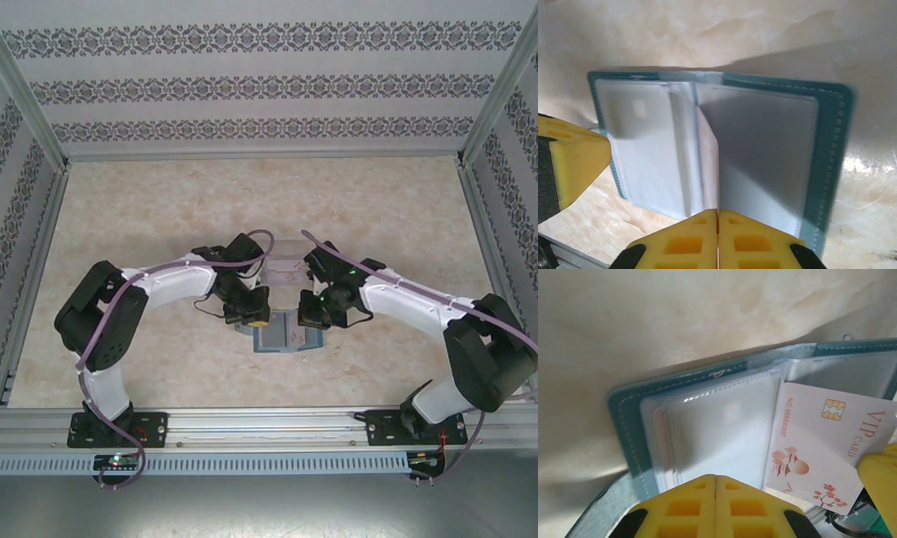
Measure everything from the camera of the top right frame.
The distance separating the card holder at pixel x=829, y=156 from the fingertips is 2.4 in.
